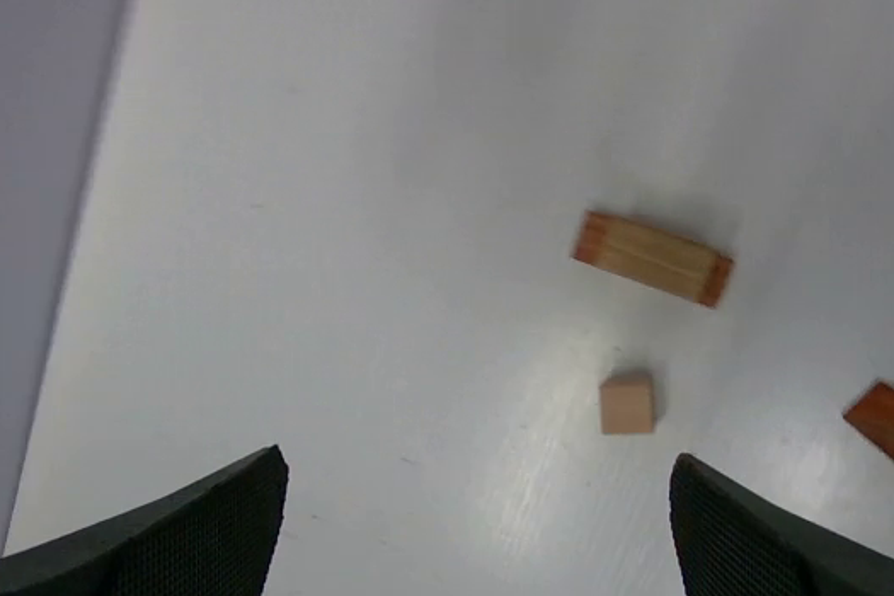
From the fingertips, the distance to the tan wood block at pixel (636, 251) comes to 24.6 centimeters.
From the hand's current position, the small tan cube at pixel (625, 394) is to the right.
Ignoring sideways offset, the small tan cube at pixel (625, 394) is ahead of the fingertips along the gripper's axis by 16.2 centimeters.
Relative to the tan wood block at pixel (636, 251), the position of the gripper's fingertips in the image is lower.
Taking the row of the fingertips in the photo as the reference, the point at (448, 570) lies below it.
